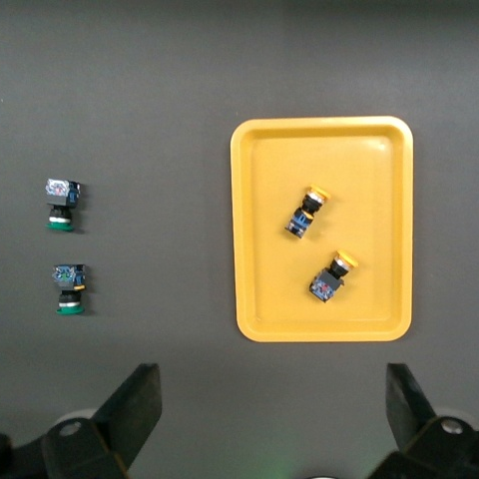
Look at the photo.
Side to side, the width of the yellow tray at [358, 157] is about 26cm.
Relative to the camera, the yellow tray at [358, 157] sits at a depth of 58cm.
